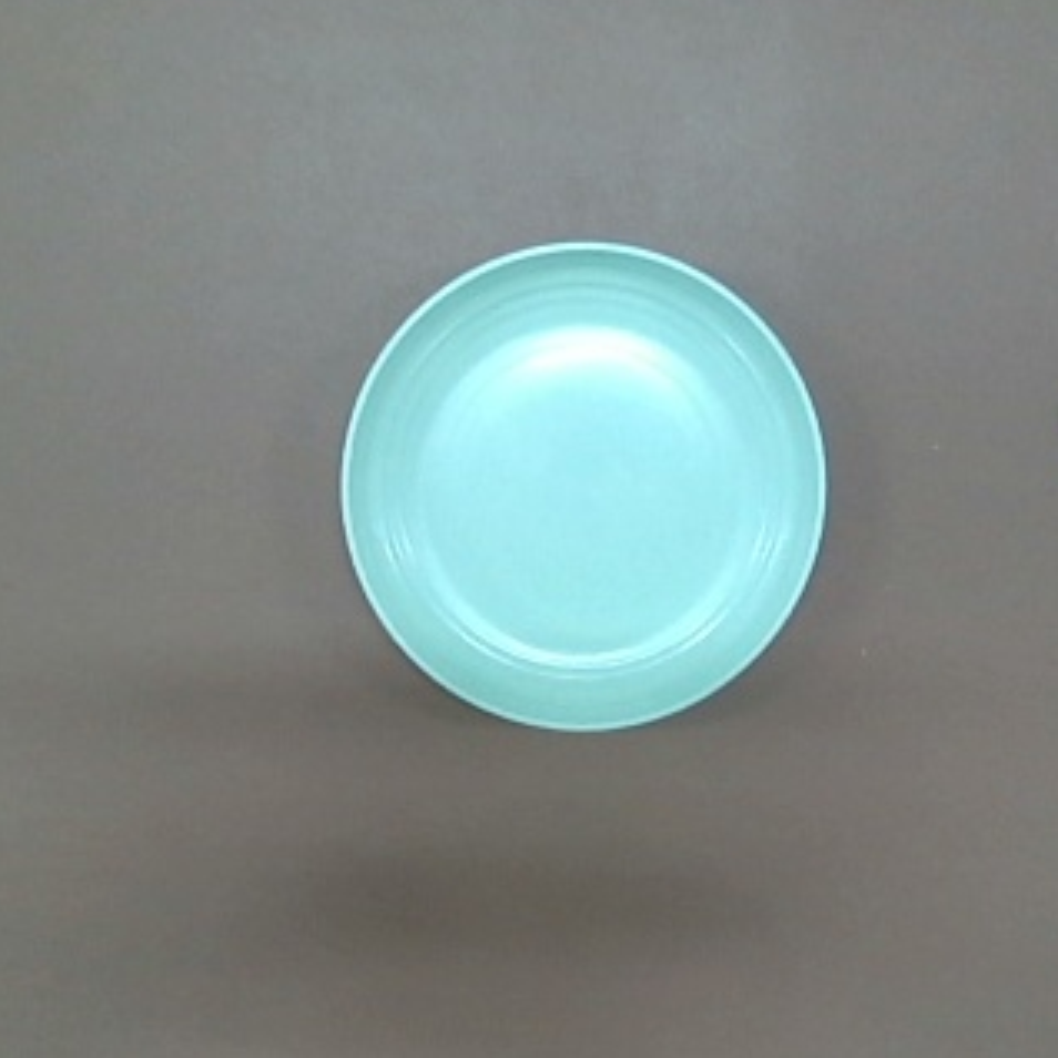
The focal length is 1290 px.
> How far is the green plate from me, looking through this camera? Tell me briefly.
Estimated at 54.4 centimetres.
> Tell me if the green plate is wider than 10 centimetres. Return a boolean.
True
